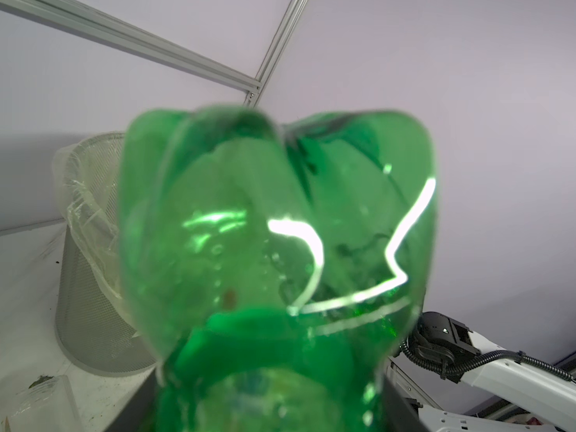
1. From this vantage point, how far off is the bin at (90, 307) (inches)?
12.6 in.
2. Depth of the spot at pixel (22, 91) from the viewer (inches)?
14.3 in.
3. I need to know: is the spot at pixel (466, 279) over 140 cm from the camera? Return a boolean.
False
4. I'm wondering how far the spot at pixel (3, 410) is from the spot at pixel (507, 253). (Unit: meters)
0.935 m.
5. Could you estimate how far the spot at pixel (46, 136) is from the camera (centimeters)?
43.1 cm.
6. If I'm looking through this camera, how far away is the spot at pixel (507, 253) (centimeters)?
64.9 cm.
